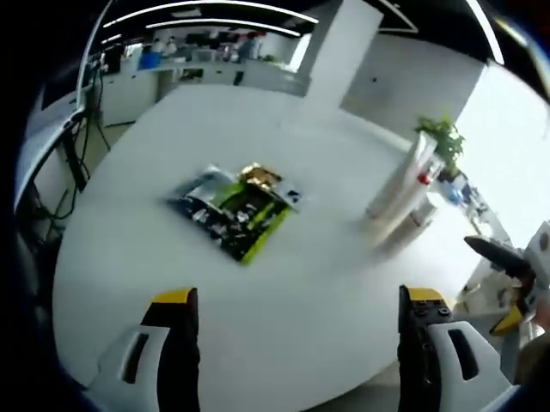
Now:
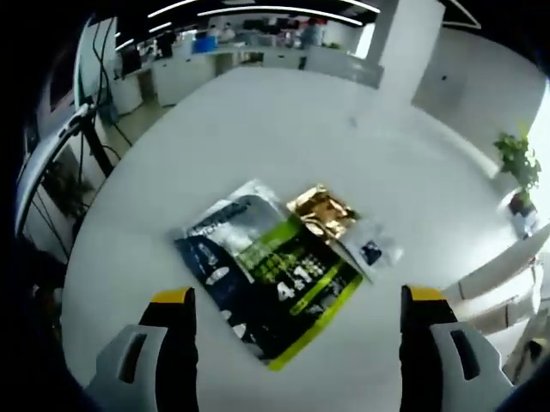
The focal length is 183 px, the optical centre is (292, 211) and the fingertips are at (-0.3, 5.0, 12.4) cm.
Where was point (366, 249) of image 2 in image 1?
[290, 194]
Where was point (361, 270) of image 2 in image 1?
[289, 205]
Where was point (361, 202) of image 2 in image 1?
[285, 171]
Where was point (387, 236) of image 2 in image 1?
[304, 188]
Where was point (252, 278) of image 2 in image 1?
[221, 211]
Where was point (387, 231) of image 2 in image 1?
[304, 186]
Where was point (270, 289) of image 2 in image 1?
[233, 215]
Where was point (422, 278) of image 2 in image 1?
[336, 211]
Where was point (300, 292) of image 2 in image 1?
[252, 216]
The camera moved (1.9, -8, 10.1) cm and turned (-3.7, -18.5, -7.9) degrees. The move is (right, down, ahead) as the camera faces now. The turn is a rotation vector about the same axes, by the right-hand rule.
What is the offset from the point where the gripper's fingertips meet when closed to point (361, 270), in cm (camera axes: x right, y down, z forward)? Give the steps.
Match in image 1: (289, 205)
Lens distortion: too large to triangulate
Depth ≈ 16.3 cm
Right of the camera ≈ 6.8 cm
Down from the camera ≈ 5.9 cm
Offset = (right, down, depth) − fingertips = (6.8, 5.9, 16.3) − (-0.3, 5.0, 12.4) = (7.1, 0.9, 3.9) cm
Is that point where the fingertips would close? no
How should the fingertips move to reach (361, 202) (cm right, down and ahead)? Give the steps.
Match in image 1: (285, 171)
Lens distortion: small
Without the rotation = (285, 171) rotated by (3.7, 18.5, 7.9) degrees = (353, 160)
Disparity in y = 160 − 202 = -42 px
Pixels from centre = 160 − 211 = -51 px
Depth = (focal length × move down − pixels from centre × move ahead) ÷ disparity = (183 × (-8) − (-51) × 10.1) ÷ (-42) = (-1464 − (-515.1)) ÷ (-42) = -948.9 ÷ (-42) = 22.6 cm
Right of the camera ≈ 9.0 cm
Down from the camera ≈ -1.1 cm
Offset = (right, down, depth) − fingertips = (9.0, -1.1, 22.6) − (-0.3, 5.0, 12.4) = (9.3, -6.1, 10.2) cm
Is that point where the fingertips would close? no
